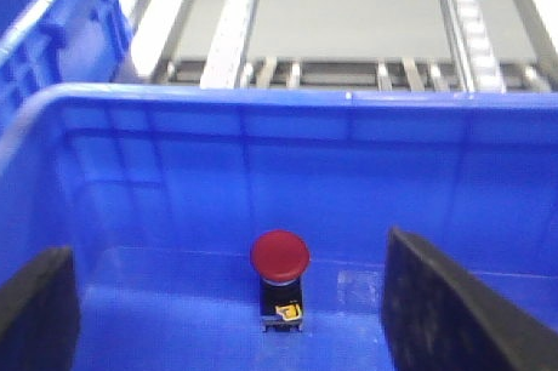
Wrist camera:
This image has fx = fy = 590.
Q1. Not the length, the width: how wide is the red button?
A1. 3.5 centimeters wide.

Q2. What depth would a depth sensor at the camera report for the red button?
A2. Depth: 38.4 centimeters.

